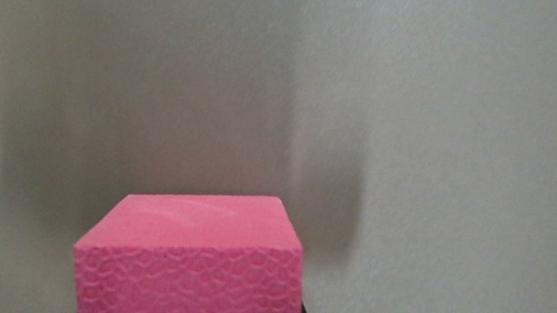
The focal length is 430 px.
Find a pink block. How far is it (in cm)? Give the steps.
Position in the image: (189, 280)
Edges: (78, 302), (301, 302)
Size in pixels = 301 - 78 = 223 px
Actual size ≈ 5.4 cm
Distance from the camera = focal length * actual size / size in pixels = 430 * 5.4 / 223 = 10.4 cm
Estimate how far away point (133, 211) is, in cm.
12.9
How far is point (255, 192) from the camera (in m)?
0.167
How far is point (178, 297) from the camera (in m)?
0.101
